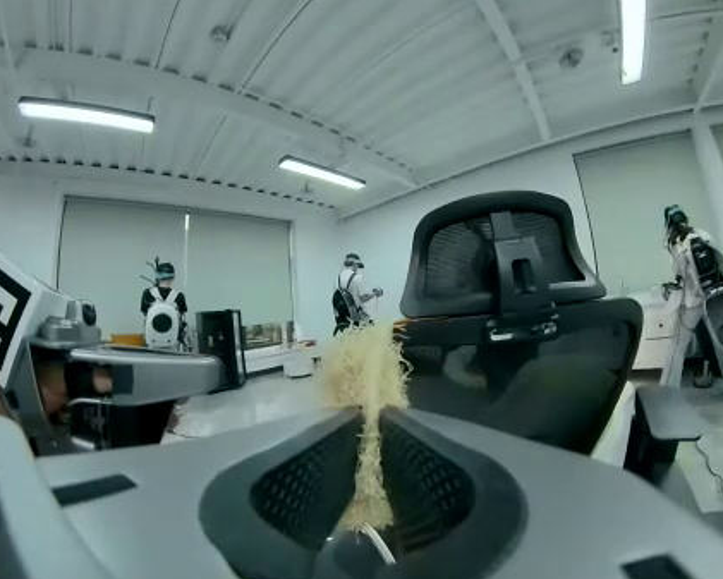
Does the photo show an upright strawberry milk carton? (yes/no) No.
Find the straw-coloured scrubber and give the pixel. (363,361)
